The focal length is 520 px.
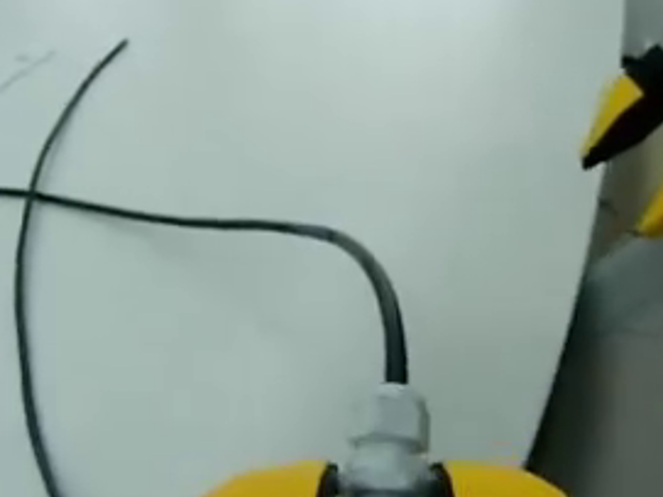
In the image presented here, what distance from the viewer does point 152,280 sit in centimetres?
30.5

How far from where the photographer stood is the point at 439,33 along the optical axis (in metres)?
0.521

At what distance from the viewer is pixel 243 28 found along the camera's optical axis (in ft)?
1.708

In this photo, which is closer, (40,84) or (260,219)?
(260,219)

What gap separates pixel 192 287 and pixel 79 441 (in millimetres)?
114

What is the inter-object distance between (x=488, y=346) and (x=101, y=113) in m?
0.370

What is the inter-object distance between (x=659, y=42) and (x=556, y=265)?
16.2 cm

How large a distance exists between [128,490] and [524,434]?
203 mm

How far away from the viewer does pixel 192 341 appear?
28.0 cm

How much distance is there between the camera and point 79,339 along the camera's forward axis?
277 mm

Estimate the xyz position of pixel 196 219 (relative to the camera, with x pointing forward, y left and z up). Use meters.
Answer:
(0.332, 0.089, 0.019)

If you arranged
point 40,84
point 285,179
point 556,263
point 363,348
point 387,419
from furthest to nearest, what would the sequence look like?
point 40,84
point 285,179
point 556,263
point 363,348
point 387,419

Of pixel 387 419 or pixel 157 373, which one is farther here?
pixel 157 373

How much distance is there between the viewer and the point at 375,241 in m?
0.328

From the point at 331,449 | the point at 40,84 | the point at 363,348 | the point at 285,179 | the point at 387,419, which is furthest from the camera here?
the point at 40,84

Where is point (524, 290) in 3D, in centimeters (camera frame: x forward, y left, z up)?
(30.3, -11.9, -2.6)

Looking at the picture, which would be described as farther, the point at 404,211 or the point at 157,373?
the point at 404,211

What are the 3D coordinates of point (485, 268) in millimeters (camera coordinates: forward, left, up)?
(314, -96, -13)

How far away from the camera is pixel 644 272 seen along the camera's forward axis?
0.269m

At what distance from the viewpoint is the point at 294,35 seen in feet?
1.664

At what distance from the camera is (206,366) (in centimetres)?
27.0

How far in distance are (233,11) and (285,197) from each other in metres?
0.323

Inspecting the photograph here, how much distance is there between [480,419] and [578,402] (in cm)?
6.9
